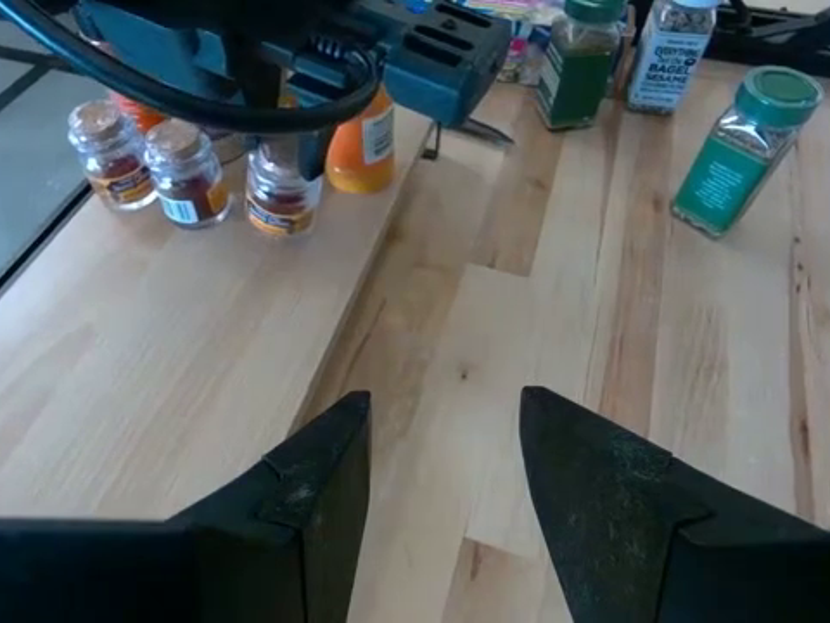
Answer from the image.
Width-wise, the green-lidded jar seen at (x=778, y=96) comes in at 45 millimetres.
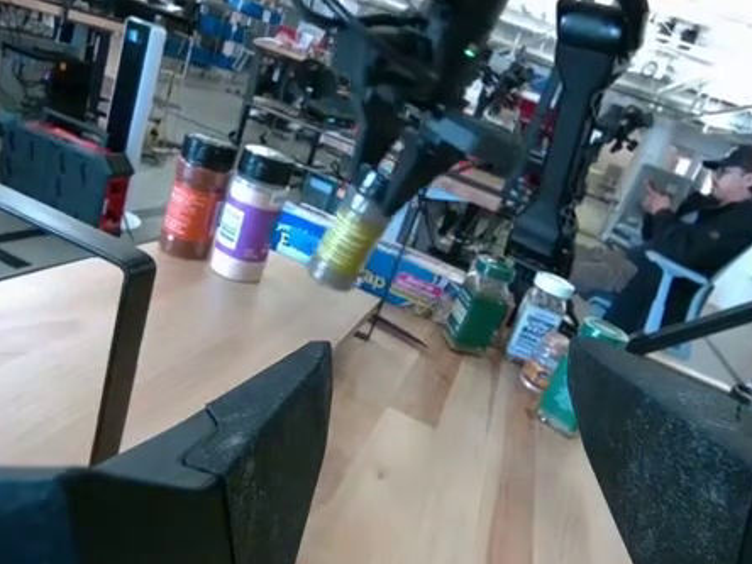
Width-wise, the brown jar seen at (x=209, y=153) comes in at 41 millimetres.
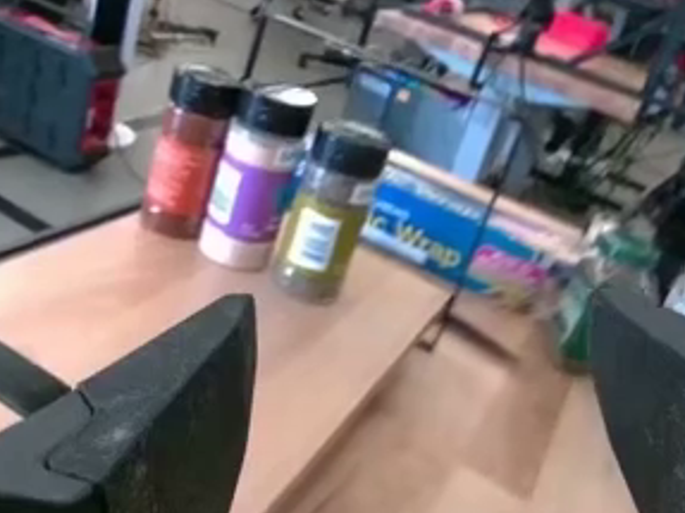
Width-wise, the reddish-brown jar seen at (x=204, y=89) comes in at 39 millimetres.
